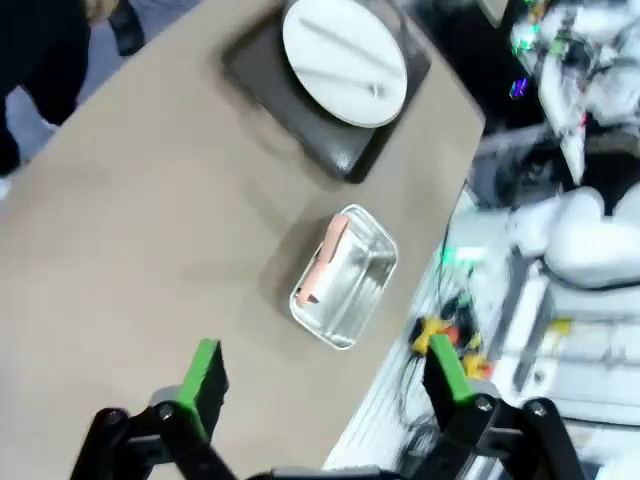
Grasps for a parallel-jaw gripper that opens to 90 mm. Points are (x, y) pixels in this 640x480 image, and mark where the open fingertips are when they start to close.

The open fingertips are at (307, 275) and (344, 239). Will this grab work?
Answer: No

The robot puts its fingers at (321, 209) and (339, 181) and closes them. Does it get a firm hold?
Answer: No

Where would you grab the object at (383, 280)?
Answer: [[307, 237], [344, 274]]

